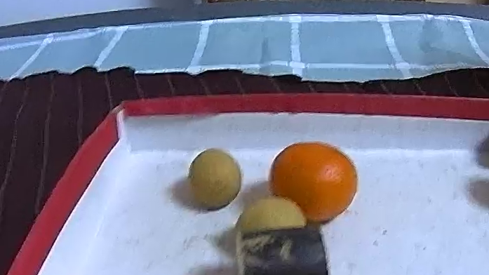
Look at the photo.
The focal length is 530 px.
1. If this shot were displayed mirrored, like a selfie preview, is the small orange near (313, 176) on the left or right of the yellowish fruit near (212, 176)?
left
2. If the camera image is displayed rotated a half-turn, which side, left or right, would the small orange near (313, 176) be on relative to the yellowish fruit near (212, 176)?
left
